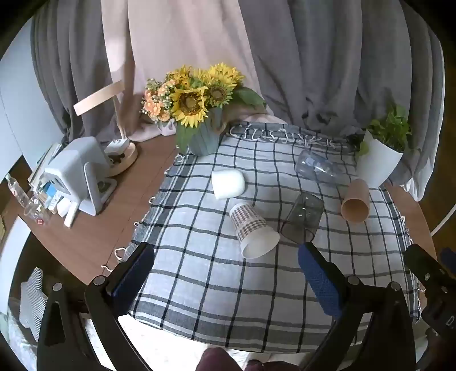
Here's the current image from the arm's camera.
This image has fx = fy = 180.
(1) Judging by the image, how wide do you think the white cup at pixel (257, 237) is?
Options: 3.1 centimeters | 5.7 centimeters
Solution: 5.7 centimeters
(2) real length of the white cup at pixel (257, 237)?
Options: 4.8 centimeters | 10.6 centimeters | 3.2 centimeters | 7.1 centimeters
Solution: 10.6 centimeters
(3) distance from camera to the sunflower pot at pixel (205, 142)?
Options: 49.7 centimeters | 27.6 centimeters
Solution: 49.7 centimeters
